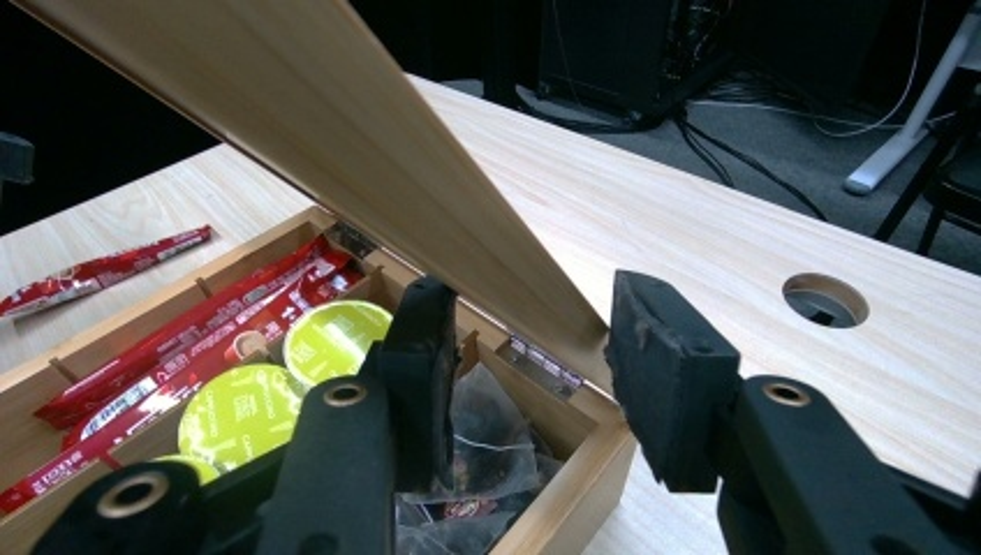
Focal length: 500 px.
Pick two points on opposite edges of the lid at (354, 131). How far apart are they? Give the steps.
Real size ≈ 1.7 cm
Endpoints: (312, 196), (397, 67)
Size in the image = sqrt((397 - 312)^2 + (196 - 67)^2) = 154 px
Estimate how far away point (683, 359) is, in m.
0.070
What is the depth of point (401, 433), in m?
0.072
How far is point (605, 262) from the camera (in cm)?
36.8
